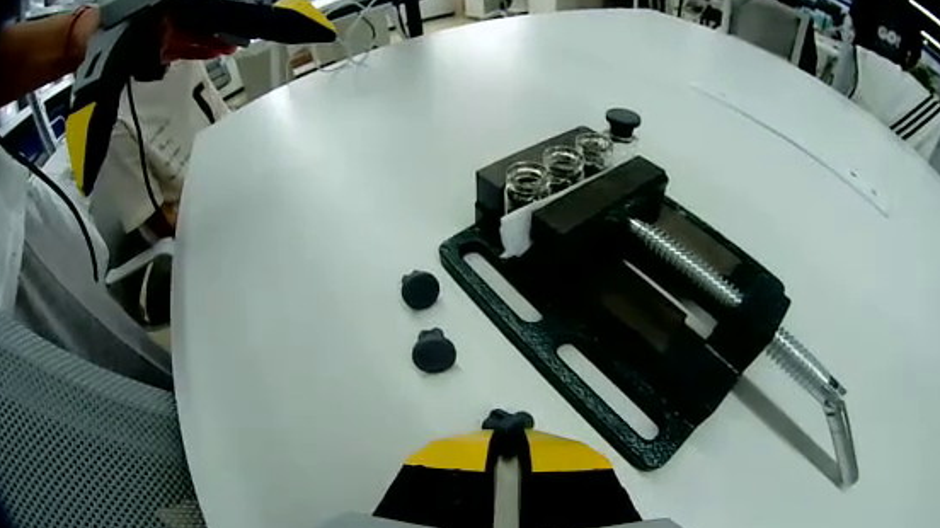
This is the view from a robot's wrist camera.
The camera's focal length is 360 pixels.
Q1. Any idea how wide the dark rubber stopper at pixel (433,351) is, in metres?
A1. 0.018 m

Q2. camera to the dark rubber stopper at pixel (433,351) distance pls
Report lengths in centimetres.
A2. 14.6 cm

